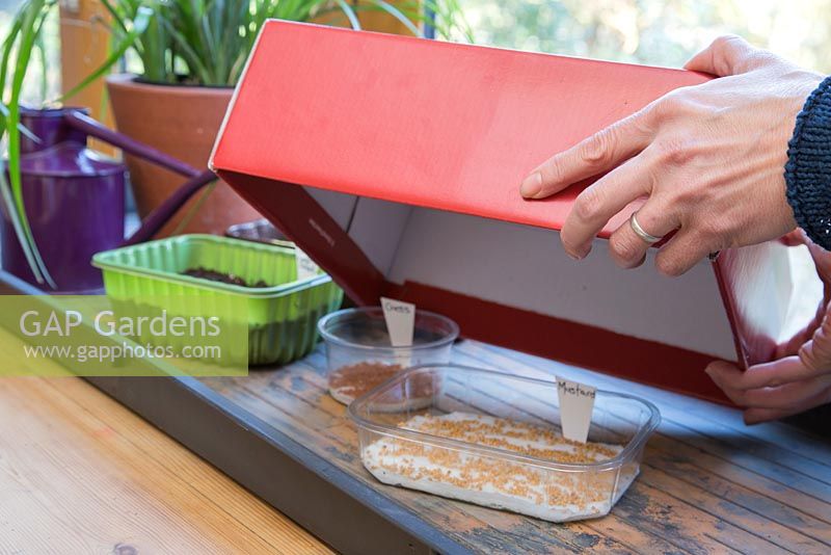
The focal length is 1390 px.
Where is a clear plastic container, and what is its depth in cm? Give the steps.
Location: (499, 443)
Edges: (352, 418), (639, 461)
Apparent span = √((639 - 352)² + (461 - 418)²) = 290 px
Physical span ≈ 17.0 cm
Distance = focal length · physical span / apparent span = 1390 · 17.0 / 290 = 81.5 cm
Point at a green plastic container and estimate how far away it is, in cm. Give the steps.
Location: (209, 297)
Edges: (95, 256), (338, 308)
Apparent span = √((338 - 95)² + (308 - 256)²) = 249 px
Physical span ≈ 17.2 cm
Distance = focal length · physical span / apparent span = 1390 · 17.2 / 249 = 96.0 cm
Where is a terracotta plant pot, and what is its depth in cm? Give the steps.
Location: (178, 139)
Edges: (132, 75), (217, 233)
Apparent span = √((217 - 132)² + (233 - 75)²) = 179 px
Physical span ≈ 14.4 cm
Distance = focal length · physical span / apparent span = 1390 · 14.4 / 179 = 111.8 cm
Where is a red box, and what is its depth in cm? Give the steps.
Location: (460, 208)
Edges: (244, 79), (768, 345)
Apparent span = √((768 - 244)² + (345 - 79)²) = 588 px
Physical span ≈ 33.8 cm
Distance = focal length · physical span / apparent span = 1390 · 33.8 / 588 = 79.9 cm
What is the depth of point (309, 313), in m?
0.961
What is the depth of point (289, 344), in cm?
95.8
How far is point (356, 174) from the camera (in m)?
0.771
